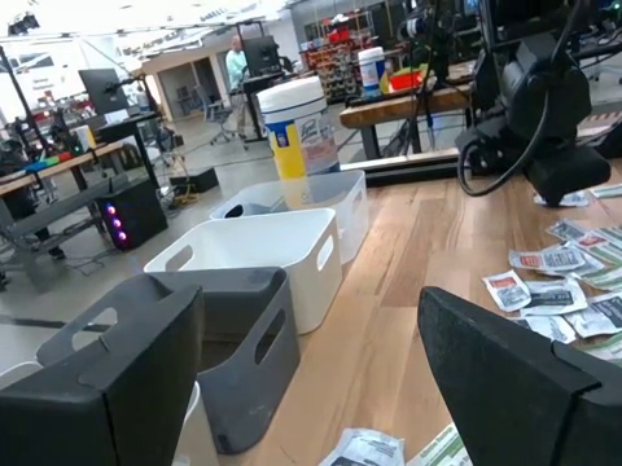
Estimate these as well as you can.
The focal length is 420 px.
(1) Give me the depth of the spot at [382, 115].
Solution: ~1.790 meters
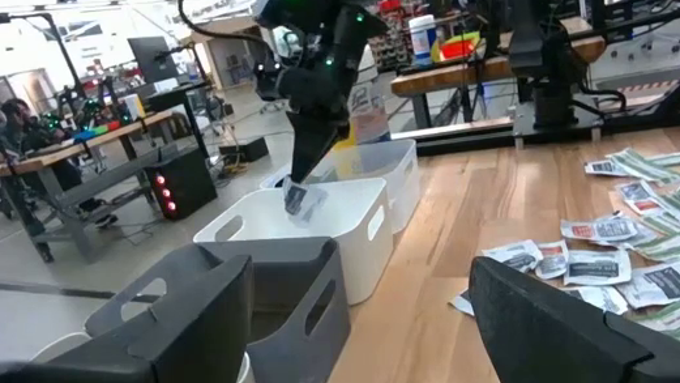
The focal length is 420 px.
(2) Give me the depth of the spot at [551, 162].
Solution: ~0.608 meters
